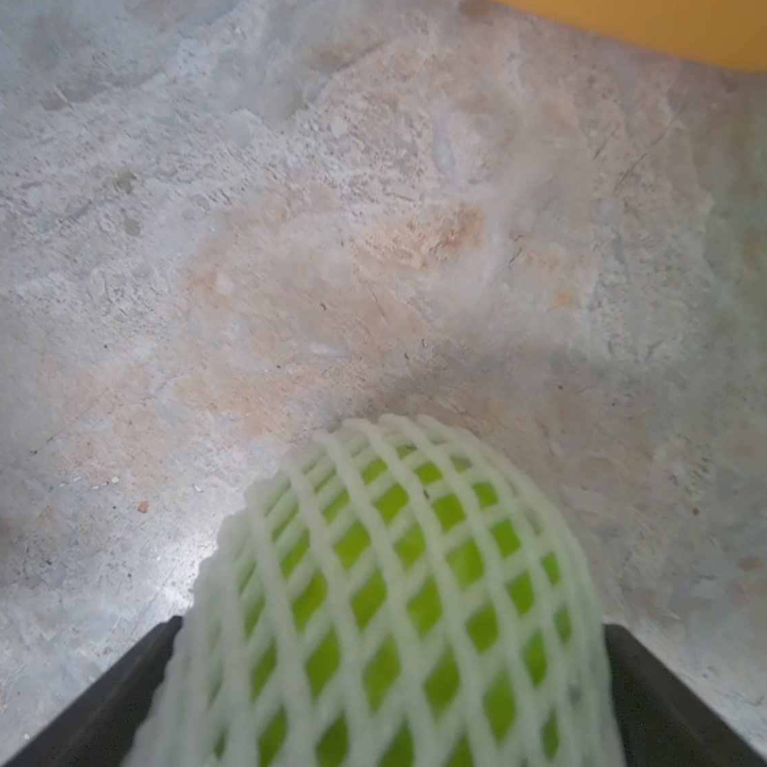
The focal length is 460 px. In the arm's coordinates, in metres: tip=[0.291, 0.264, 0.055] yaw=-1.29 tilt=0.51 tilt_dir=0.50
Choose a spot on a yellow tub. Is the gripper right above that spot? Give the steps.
Yellow tub: at (726, 7)
Going straight down, the gripper lands at: (406, 569)
Offset right in the picture ≈ 0.071 m
Offset up in the picture ≈ 0.126 m
Picture right, in the arm's axes = (cos(yaw), sin(yaw)) = (cos(-1.29), sin(-1.29)) = (0.277, -0.961)
Picture up, in the arm's axes = (-sin(yaw), cos(yaw)) = (0.961, 0.277)
Move = offset right · picture right + offset up · picture up = 0.071 · (0.277, -0.961) + 0.126 · (0.961, 0.277) = (0.141, -0.033) m
New position = tip + move = (0.291, 0.264) + (0.141, -0.033) = (0.432, 0.231) m
Distance to move = √(0.141² + (-0.033)²) = 0.145 m
Lined up (within 0.02 m)? 0.145 ≥ 0.02, so no
